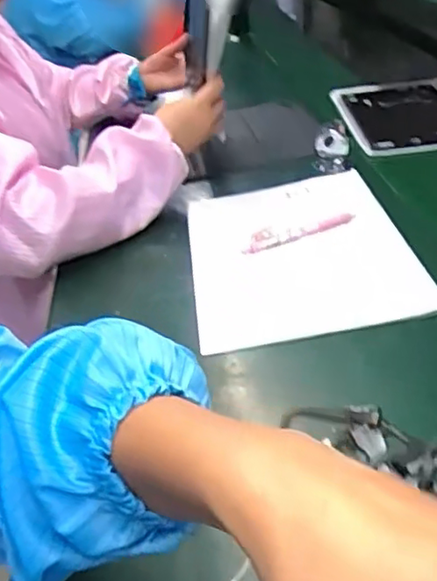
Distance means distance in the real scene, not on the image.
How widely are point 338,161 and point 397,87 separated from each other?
15.25 inches

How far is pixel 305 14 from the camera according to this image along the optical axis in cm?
256.4

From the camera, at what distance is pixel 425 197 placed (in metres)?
0.696

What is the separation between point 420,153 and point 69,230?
48.2cm

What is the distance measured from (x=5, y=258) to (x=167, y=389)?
17.62 inches

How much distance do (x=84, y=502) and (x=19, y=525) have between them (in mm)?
30

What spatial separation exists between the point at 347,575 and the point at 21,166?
0.604m

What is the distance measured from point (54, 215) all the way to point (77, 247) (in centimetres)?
4.6

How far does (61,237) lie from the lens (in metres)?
0.642

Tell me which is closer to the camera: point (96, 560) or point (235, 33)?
point (96, 560)

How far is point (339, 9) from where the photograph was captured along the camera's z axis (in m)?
2.206

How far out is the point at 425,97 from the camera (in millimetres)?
1048

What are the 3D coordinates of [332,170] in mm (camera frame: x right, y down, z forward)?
(152, -161, 809)

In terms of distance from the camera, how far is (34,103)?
876 millimetres

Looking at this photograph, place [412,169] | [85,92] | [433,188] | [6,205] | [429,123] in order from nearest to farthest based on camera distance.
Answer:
[6,205], [433,188], [412,169], [429,123], [85,92]

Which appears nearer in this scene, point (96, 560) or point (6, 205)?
point (96, 560)

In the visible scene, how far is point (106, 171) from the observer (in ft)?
2.262

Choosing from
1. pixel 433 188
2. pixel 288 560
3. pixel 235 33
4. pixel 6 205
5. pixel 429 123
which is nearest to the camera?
pixel 288 560

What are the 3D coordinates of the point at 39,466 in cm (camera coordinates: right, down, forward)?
(-6.8, 6.7, 24.2)

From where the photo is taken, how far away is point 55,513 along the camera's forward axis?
0.816 ft

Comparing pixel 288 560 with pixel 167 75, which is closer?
pixel 288 560

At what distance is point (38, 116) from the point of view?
2.862 feet

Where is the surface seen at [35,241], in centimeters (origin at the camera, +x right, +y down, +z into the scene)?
(-18.4, -5.1, 63.0)
